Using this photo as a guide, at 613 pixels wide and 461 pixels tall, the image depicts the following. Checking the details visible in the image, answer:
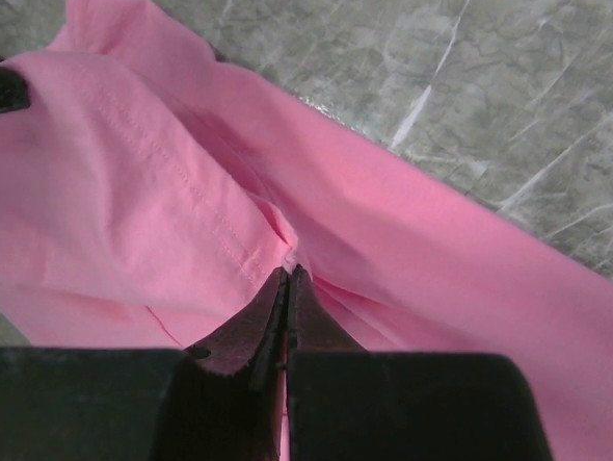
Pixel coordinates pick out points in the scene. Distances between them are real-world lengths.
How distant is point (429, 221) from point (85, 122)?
0.157 meters

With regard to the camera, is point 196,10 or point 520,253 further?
point 196,10

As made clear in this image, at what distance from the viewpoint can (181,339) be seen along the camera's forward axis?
0.736 feet

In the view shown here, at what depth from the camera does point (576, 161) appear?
0.171 m

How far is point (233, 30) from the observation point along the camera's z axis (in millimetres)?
237

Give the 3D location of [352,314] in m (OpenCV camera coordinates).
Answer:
(0.023, 0.042, 0.203)

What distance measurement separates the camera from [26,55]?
0.165m

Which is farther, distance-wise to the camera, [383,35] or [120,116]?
[383,35]

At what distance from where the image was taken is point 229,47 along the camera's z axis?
23.8cm

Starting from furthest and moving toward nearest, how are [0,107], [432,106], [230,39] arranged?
[230,39], [432,106], [0,107]

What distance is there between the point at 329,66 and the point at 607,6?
0.122 meters

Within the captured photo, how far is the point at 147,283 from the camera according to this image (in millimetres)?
188

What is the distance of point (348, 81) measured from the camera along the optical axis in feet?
0.689

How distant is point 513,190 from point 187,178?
145mm

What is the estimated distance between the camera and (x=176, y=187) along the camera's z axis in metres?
0.181

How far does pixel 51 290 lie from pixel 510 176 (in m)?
0.265

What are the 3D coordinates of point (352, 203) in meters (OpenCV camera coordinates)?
(0.023, -0.013, 0.203)

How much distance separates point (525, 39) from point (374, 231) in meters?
0.108

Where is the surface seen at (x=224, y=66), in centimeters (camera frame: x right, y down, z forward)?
(-4.6, -9.3, 22.9)

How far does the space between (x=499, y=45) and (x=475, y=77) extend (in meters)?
0.017

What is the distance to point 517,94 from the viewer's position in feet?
0.590

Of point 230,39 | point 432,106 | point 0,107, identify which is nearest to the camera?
point 0,107

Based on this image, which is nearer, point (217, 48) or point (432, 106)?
point (432, 106)
